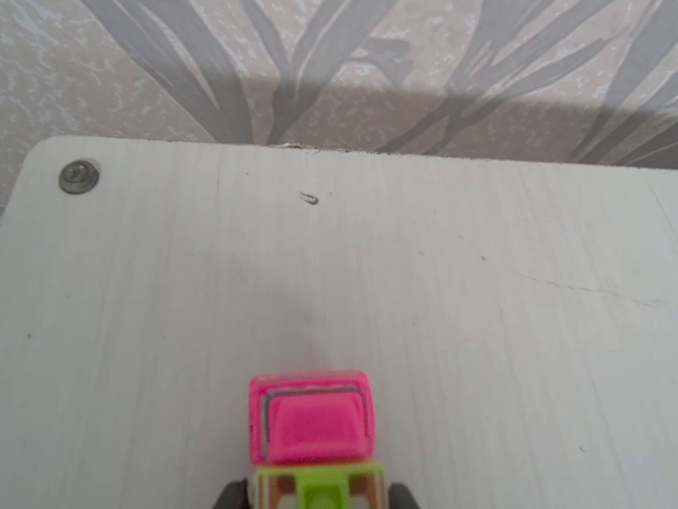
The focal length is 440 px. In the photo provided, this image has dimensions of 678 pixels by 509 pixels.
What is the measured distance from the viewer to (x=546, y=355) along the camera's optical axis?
140 millimetres

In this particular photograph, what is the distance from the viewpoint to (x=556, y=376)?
13.7cm

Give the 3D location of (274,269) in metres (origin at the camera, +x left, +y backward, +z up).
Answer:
(0.021, -0.140, -0.005)

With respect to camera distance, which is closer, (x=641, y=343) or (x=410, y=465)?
(x=410, y=465)

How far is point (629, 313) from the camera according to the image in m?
0.153

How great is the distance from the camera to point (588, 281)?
15.7 centimetres

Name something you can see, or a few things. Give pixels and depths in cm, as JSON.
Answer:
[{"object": "shelf", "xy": [582, 345], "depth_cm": 14.4}, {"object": "pink-and-green car", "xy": [314, 434], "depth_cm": 8.7}]

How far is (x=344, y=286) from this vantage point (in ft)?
0.464

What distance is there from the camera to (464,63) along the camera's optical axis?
34.8 cm

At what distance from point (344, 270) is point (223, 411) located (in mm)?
55

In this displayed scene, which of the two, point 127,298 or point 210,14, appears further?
point 210,14

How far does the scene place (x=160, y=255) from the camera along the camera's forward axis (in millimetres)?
137

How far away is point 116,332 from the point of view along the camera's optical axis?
12.3 centimetres

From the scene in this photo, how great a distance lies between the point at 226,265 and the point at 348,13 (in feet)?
0.810

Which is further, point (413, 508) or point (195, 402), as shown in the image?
point (195, 402)

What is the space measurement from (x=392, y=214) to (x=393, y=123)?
25.8 cm

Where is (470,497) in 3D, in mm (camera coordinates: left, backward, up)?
(-34, -116, -59)

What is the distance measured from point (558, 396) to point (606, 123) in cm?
33.8
